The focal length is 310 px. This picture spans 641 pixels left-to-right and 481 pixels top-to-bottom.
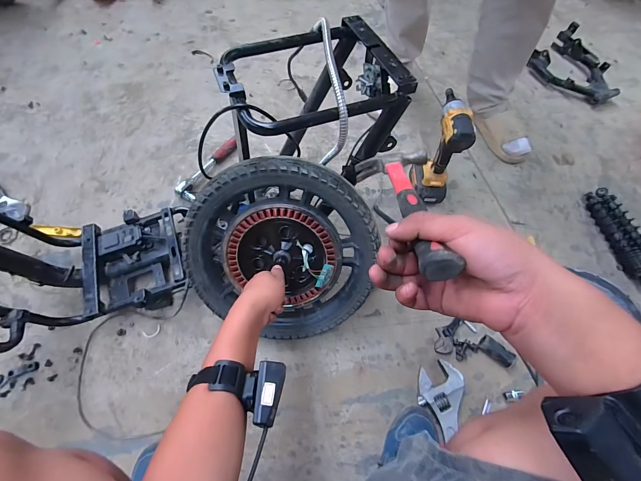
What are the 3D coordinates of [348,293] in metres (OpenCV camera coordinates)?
(0.058, 0.109, 0.638)

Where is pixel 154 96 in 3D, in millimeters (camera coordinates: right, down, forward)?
(-548, -474, 1029)

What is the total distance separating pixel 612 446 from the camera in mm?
177

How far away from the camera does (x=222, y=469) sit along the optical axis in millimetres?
303

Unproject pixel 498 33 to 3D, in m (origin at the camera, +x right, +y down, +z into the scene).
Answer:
(0.451, -0.525, 0.790)

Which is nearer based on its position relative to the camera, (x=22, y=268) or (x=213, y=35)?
(x=22, y=268)

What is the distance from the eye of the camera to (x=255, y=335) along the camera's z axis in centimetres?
42.6

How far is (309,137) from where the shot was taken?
0.963 m

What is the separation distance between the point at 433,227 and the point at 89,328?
0.764 meters

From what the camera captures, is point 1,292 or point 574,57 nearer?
point 1,292

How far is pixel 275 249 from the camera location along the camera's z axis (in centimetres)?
61.0

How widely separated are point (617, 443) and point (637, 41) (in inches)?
67.37

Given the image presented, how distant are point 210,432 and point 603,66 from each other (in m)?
1.566

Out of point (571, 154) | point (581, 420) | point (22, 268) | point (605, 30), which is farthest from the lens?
point (605, 30)

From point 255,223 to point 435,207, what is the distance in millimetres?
543

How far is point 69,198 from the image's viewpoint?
2.708ft

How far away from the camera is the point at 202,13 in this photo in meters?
1.227

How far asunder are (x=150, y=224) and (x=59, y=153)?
405 mm

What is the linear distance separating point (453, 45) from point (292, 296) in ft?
3.872

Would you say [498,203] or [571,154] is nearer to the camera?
[498,203]

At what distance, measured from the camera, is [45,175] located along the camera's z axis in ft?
2.821

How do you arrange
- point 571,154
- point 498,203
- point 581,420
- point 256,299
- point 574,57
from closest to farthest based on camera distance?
point 581,420 < point 256,299 < point 498,203 < point 571,154 < point 574,57

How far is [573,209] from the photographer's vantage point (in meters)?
0.886
